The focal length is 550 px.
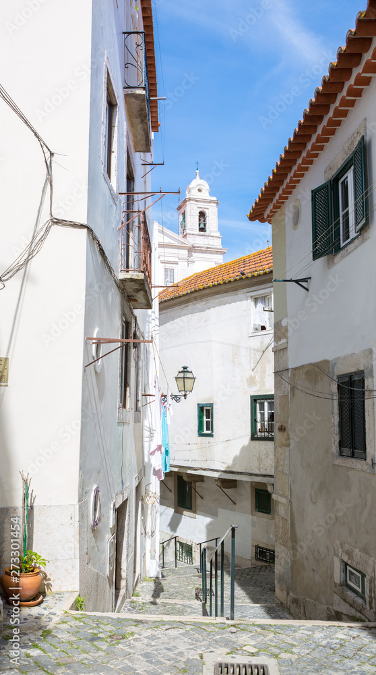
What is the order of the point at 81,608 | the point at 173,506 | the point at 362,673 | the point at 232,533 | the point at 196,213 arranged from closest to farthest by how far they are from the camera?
1. the point at 362,673
2. the point at 81,608
3. the point at 232,533
4. the point at 173,506
5. the point at 196,213

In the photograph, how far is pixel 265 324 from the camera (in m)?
16.9

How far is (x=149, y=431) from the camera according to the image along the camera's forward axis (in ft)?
49.1

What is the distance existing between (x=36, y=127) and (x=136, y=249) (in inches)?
197

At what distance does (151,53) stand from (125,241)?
4.95 metres

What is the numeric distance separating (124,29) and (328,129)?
4.21 meters

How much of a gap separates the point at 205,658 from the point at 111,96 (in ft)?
24.2

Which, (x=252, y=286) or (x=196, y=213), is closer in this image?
(x=252, y=286)

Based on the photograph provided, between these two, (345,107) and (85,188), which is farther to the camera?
(345,107)

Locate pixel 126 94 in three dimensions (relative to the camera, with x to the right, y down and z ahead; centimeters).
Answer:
(-106, -416, 939)

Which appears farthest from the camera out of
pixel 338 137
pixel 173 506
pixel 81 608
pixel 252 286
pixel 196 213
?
pixel 196 213

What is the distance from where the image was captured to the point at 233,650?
4691 millimetres

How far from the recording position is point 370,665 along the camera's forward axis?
4535 mm

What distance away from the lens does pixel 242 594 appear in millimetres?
12312

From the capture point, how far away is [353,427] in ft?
24.7

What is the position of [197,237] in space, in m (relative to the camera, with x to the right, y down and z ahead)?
(0.87, -8.89, 48.88)

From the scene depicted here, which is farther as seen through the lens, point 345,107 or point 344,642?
point 345,107

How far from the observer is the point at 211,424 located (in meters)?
18.1

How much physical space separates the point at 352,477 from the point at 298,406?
251 centimetres

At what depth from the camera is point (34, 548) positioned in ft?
18.0

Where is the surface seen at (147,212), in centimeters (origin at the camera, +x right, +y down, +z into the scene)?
(-114, -353, 1550)

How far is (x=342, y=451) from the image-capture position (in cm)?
787

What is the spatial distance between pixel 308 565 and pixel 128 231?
6.57 metres
